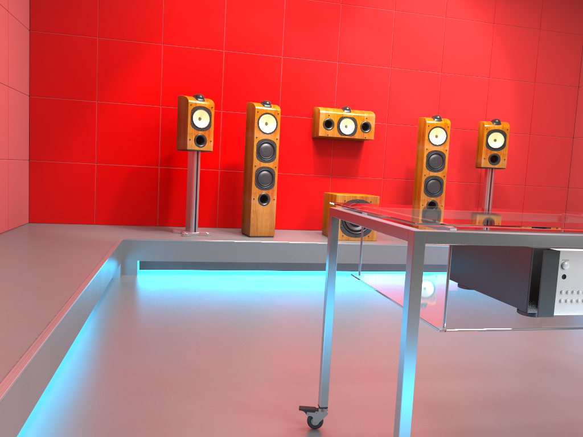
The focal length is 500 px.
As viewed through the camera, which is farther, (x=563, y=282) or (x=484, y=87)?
(x=484, y=87)

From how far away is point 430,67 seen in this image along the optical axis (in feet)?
15.3

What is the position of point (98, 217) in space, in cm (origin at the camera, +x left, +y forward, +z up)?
(159, 416, 1)

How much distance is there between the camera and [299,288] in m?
3.35

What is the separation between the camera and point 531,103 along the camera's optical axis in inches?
193

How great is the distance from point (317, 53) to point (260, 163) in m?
1.26

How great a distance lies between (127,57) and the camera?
4077 millimetres

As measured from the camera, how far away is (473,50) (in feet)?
15.5

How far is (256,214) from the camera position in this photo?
3872 millimetres

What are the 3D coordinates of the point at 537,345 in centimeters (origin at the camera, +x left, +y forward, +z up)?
(-119, 244, -61)

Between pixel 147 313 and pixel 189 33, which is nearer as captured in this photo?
pixel 147 313

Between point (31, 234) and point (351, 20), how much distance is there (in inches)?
123

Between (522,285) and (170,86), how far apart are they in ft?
11.9

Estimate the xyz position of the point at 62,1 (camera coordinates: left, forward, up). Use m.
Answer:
(1.79, 3.94, 1.69)

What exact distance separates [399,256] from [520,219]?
2.79m

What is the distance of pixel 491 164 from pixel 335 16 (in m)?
1.86

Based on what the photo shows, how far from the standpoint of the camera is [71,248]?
2.98 m

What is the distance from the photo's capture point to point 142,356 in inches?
80.0

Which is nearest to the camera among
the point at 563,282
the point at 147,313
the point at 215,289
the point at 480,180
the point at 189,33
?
the point at 563,282

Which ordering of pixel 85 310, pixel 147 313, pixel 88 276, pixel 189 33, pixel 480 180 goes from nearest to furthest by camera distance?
1. pixel 85 310
2. pixel 88 276
3. pixel 147 313
4. pixel 189 33
5. pixel 480 180

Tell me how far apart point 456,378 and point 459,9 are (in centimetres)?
380

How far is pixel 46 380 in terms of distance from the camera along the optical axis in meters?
1.49

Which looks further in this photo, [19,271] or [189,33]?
[189,33]
